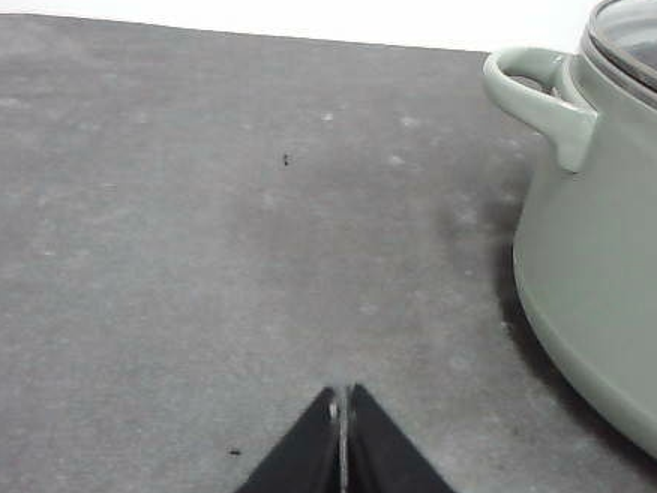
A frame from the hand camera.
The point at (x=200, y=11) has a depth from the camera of 70 cm.
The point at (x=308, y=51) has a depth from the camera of 69 cm.
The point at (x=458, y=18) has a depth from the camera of 70 cm.
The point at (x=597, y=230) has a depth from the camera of 24 cm.
